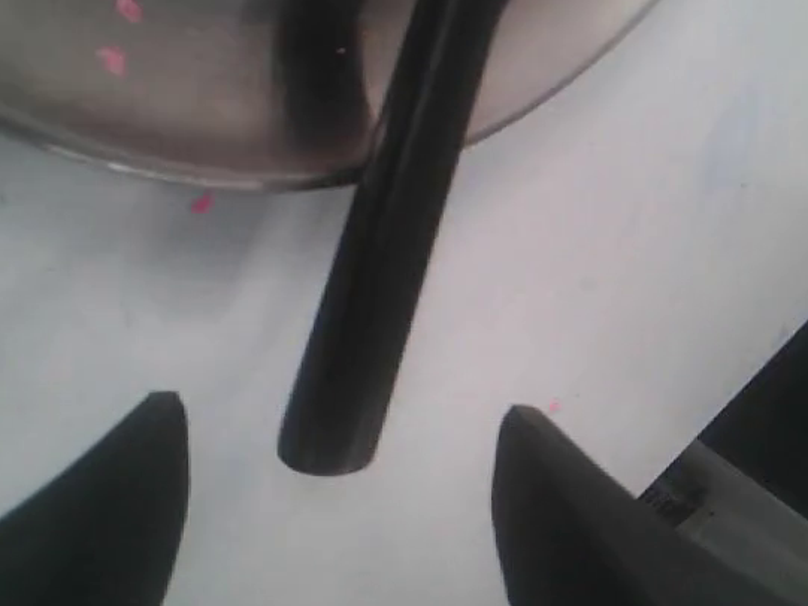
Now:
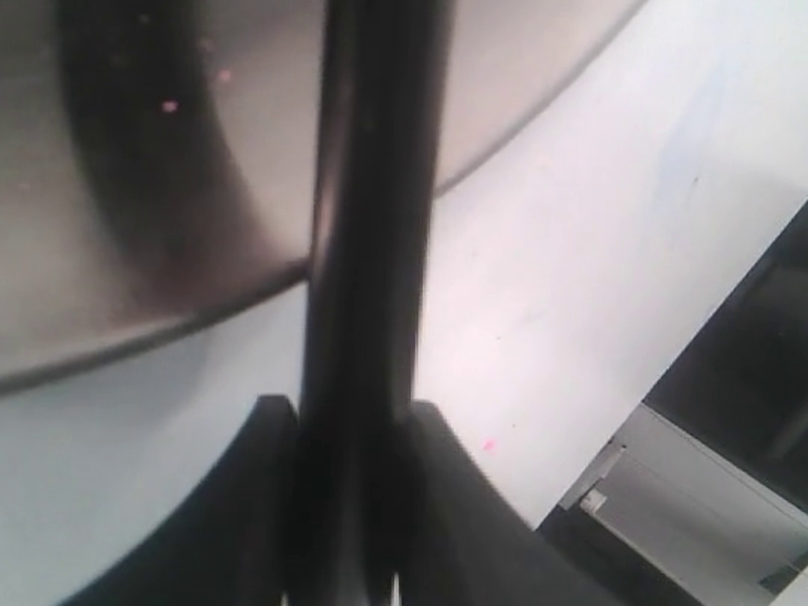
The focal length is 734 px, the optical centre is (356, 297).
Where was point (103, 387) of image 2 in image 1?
[287, 246]
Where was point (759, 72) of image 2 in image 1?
[807, 90]
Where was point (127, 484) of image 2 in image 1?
[291, 323]
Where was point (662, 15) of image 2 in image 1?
[698, 33]
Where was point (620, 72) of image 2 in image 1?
[662, 76]
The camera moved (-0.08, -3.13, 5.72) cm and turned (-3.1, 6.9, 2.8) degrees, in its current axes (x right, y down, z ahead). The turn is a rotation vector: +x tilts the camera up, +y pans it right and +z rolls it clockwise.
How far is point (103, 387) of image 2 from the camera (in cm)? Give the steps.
Match in image 1: (287, 246)
Lens distortion: small
Without the rotation = (287, 246) rotated by (3.1, -6.9, -2.8) degrees = (192, 210)
Parallax in y = 210 − 387 = -177 px
Pixels from centre = 210 − 297 = -87 px
Depth = (focal length × move down − pixels from centre × move ahead) / parallax = (734 × (-3.13) − (-87) × 5.72) / (-177) = (-2297.42 − (-497.64)) / (-177) = -1799.78 / (-177) = 10.2 cm
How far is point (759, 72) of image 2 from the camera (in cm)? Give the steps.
Match in image 1: (807, 90)
Lens distortion: small
Without the rotation = (807, 90) rotated by (3.1, -6.9, -2.8) degrees = (689, 42)
Parallax in x = 689 − 759 = -70 px
Pixels from centre = 689 − 356 = 333 px
Depth = (focal length × move right − pixels from centre × move ahead) / parallax = (734 × (-0.08) − 333 × 5.72) / (-70) = (-58.72 − 1904.76) / (-70) = -1963.48 / (-70) = 28.0 cm
